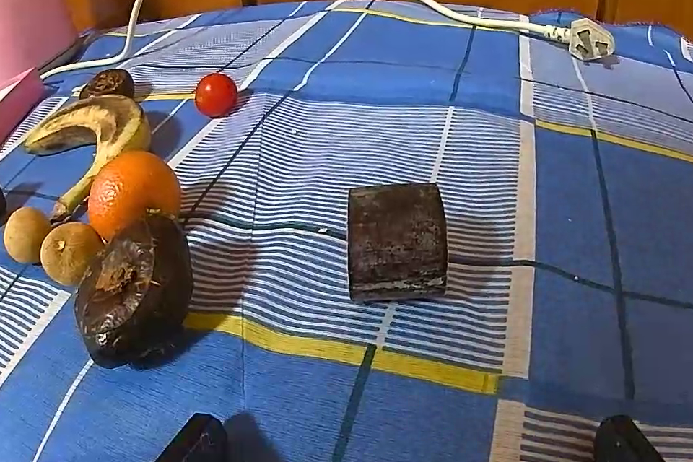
breadth of the dark block seen at x=397, y=224:
3 centimeters
spatial distance the cherry tomato seen at x=216, y=94 to the dark wrinkled fruit seen at x=132, y=299:
16 centimeters
the cherry tomato z distance from camera:
21 centimeters
